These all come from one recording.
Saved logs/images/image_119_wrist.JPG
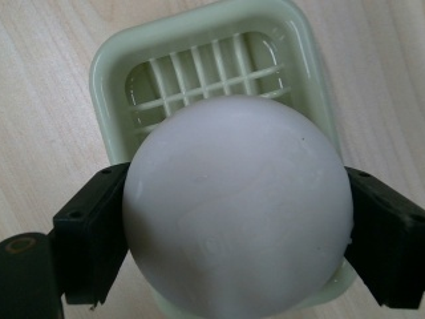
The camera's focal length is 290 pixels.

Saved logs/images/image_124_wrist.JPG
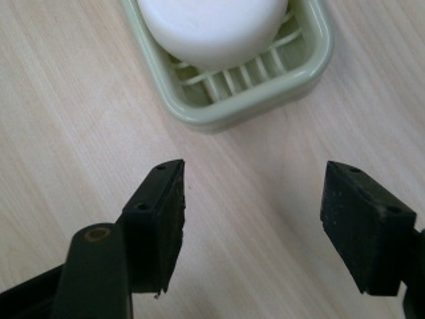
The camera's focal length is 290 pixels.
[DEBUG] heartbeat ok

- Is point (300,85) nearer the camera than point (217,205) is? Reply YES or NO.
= YES.
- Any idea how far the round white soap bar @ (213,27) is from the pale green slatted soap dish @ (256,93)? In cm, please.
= 3.5
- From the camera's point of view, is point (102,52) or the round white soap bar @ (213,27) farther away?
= point (102,52)
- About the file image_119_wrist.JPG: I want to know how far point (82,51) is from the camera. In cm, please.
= 13.6
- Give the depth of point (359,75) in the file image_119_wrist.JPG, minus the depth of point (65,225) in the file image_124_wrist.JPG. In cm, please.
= -4.2
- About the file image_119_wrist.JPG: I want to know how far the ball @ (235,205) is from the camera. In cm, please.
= 7.0
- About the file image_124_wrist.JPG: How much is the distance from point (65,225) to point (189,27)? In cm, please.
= 13.9
